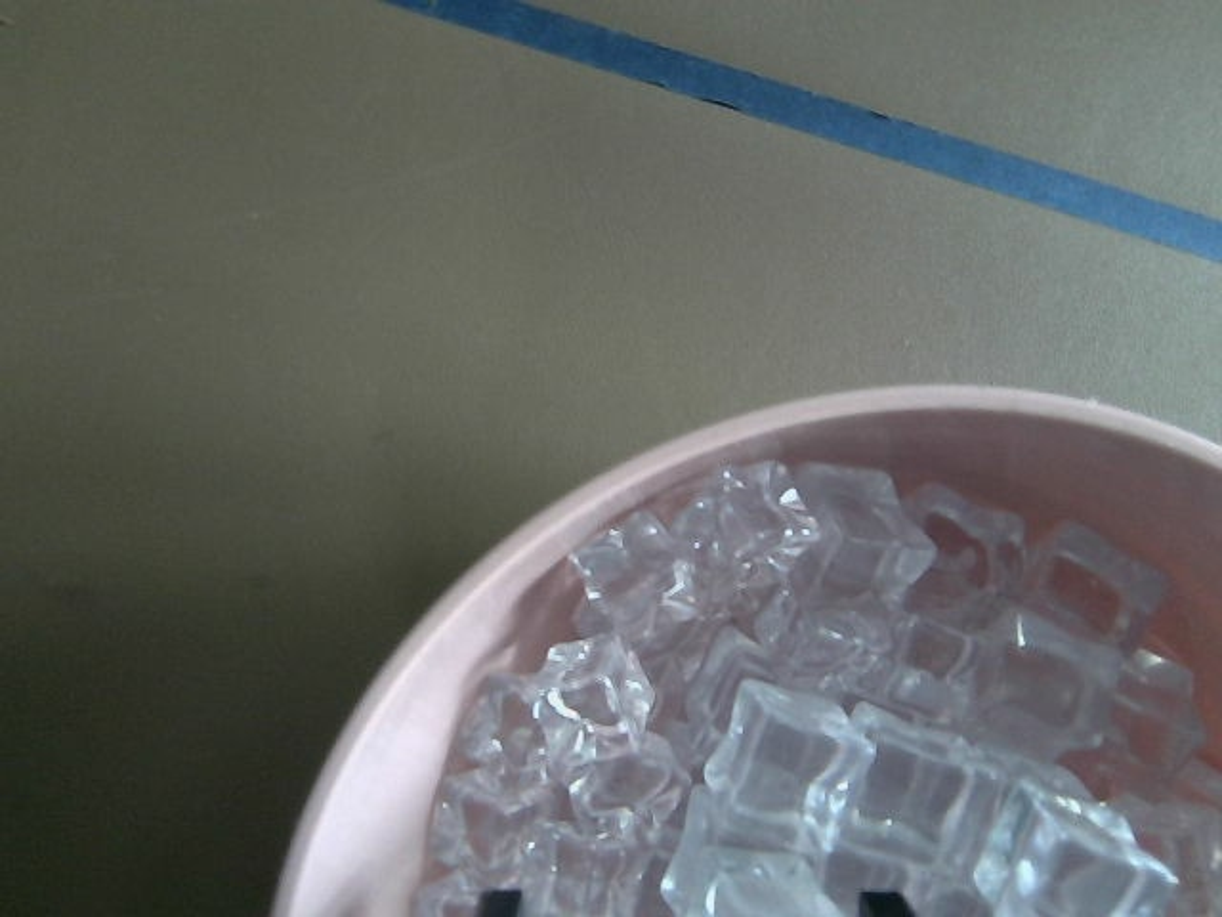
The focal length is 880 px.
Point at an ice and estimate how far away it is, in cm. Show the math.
Position in the image: (1100, 593)
Edges: (1033, 551), (1146, 622)
Span in the image = sqrt((1146 - 1033)^2 + (622 - 551)^2) = 133 px
Real span: about 2.7 cm
Distance from the camera = focal length * real span / span in the image = 880 * 2.7 / 133 = 17.9 cm
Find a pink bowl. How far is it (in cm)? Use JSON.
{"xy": [1045, 457], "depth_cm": 14.8}
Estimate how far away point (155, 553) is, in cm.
22.5
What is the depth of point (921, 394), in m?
0.13
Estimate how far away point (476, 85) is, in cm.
22.1
